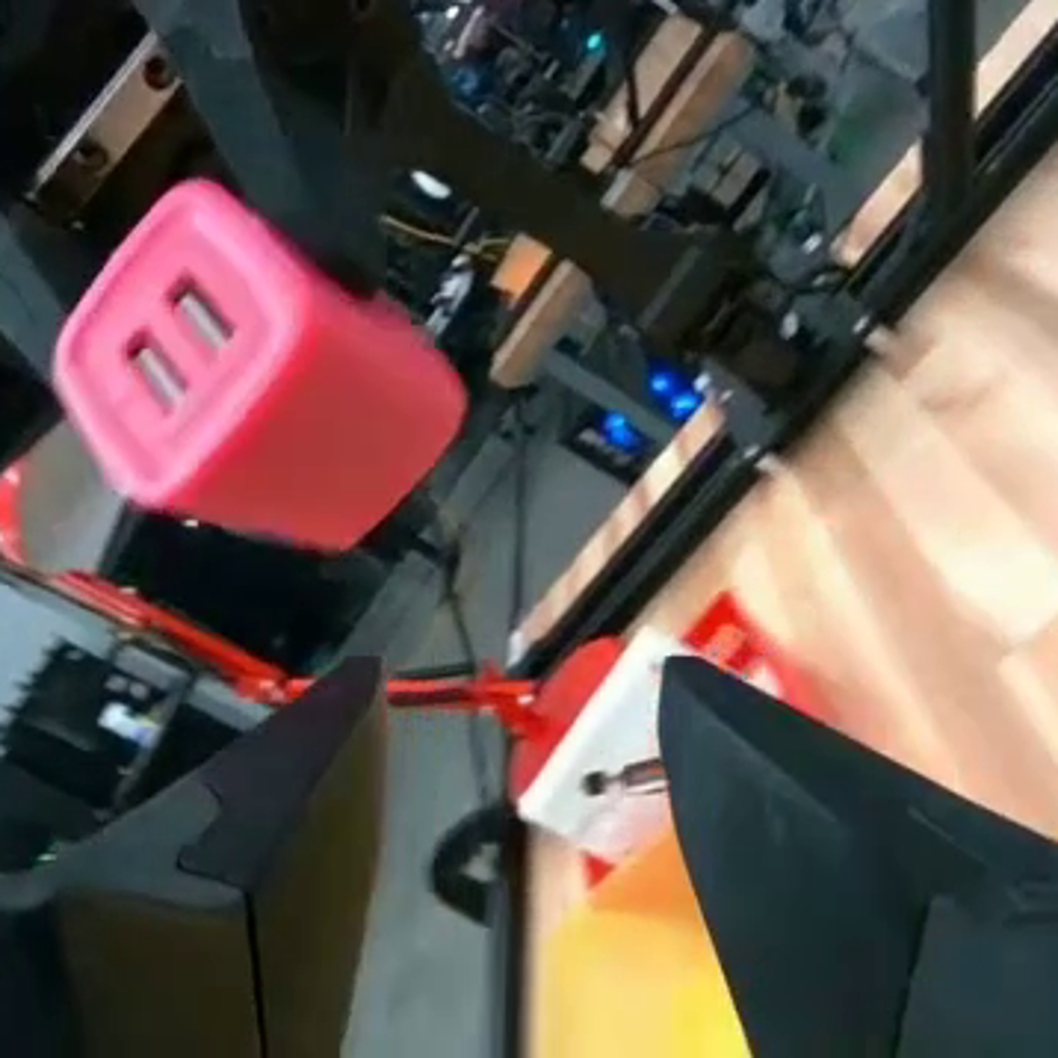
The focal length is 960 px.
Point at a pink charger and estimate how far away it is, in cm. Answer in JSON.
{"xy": [261, 391], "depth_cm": 10.5}
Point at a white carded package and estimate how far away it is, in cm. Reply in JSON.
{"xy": [607, 820], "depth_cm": 48.7}
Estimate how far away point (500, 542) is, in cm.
483.3
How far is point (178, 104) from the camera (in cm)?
18.0
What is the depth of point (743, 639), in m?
0.53
